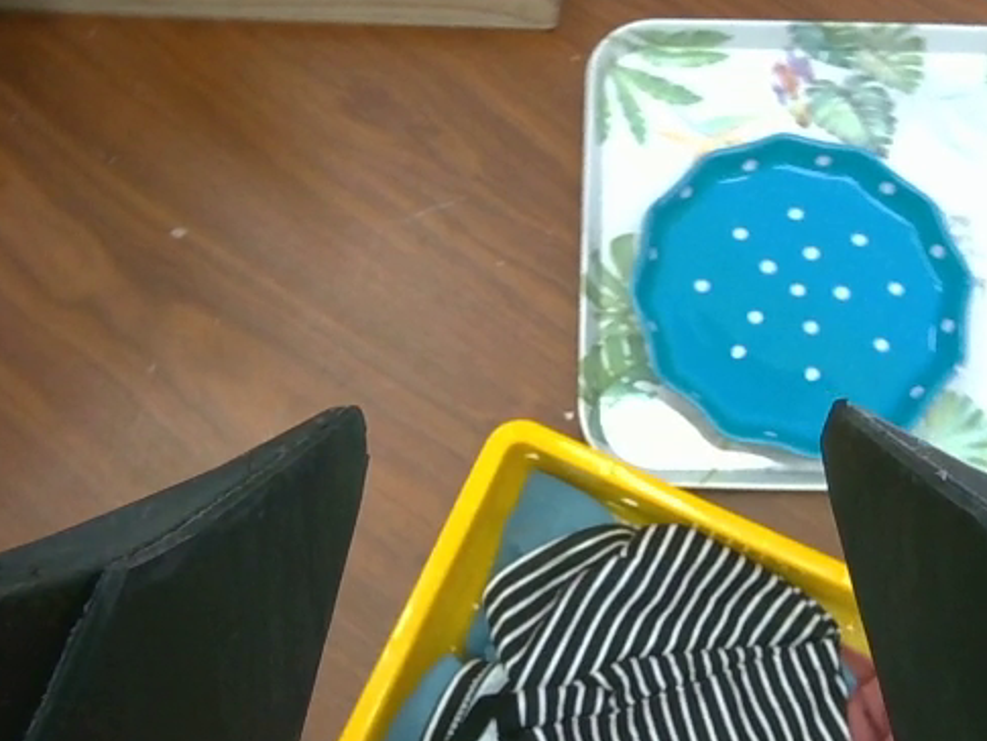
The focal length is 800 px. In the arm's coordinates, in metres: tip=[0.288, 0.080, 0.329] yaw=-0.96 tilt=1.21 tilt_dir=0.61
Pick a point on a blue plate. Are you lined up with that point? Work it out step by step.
Blue plate: at (802, 281)
Spot straight below the gripper: (597, 538)
Error right in the image ≈ 0.121 m
Error up in the image ≈ 0.151 m
Image right, in the arm's axes = (cos(yaw), sin(yaw)) = (cos(-0.96), sin(-0.96)) = (0.574, -0.819)
Image up, in the arm's axes = (-sin(yaw), cos(yaw)) = (0.819, 0.574)
Move = error right * image right + error up * image up = 0.121 * (0.574, -0.819) + 0.151 * (0.819, 0.574) = (0.193, -0.012) m
Goal = tip + move = (0.288, 0.080) + (0.193, -0.012) = (0.481, 0.068) m
Distance to move = sqrt(0.193^2 + (-0.012)^2) = 0.193 m
Lined up (within 0.02 m)? 0.193 >= 0.02, so no
